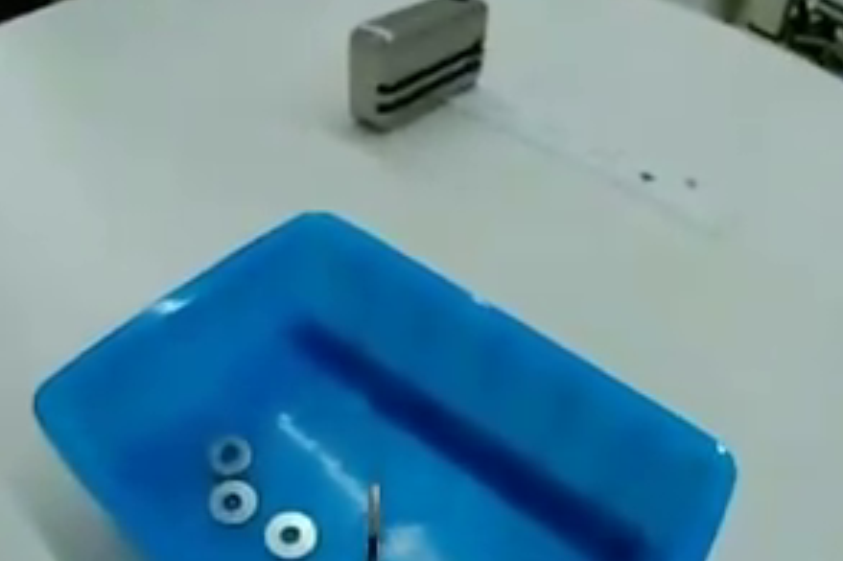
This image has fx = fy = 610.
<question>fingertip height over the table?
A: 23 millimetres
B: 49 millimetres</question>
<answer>B</answer>
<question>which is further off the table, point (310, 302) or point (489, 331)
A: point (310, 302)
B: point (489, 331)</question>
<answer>B</answer>
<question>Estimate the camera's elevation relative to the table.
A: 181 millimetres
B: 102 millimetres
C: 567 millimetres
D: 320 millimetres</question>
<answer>A</answer>
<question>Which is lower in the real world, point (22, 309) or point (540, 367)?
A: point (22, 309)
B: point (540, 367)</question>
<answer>A</answer>
